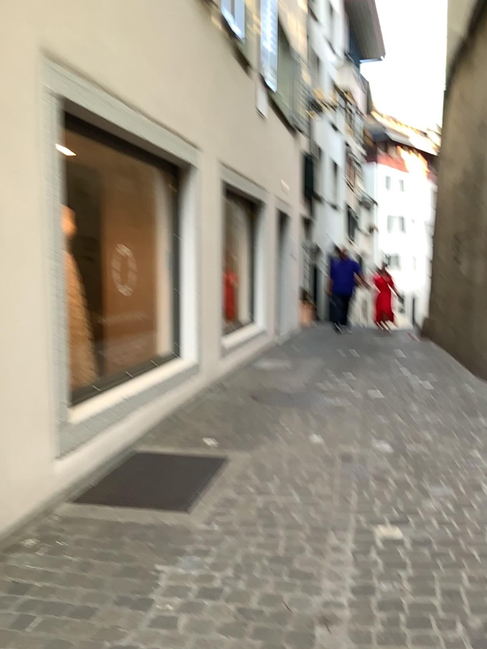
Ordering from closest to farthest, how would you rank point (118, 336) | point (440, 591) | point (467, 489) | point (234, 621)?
point (234, 621), point (440, 591), point (467, 489), point (118, 336)

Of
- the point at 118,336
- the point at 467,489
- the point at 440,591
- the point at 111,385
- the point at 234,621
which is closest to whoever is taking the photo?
the point at 234,621

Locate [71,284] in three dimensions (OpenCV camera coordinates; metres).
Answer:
(-0.86, -0.20, 3.33)

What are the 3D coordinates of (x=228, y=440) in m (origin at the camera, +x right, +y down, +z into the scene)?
(-0.10, 0.78, 4.41)

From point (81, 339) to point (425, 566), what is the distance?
2001 mm

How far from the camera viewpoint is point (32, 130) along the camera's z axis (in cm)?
298

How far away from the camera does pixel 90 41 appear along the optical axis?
3.46 m

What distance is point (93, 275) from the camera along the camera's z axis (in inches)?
140

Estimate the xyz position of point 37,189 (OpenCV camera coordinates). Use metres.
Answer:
(-0.94, -0.62, 3.03)

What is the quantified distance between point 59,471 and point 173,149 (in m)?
2.32

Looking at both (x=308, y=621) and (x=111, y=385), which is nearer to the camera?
(x=308, y=621)

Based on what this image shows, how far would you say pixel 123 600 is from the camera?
95.4 inches

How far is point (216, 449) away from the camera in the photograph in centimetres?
423

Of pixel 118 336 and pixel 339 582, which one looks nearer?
pixel 339 582

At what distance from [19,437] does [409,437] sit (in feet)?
8.29

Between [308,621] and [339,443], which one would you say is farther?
[339,443]

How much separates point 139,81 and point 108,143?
1.47 feet

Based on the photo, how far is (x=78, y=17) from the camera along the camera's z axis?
3.38 metres

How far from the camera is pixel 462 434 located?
4.36 m

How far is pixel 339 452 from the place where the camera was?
414 cm

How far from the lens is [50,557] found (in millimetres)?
2785

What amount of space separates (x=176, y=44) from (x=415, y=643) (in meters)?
4.27

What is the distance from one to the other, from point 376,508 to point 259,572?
0.91 m
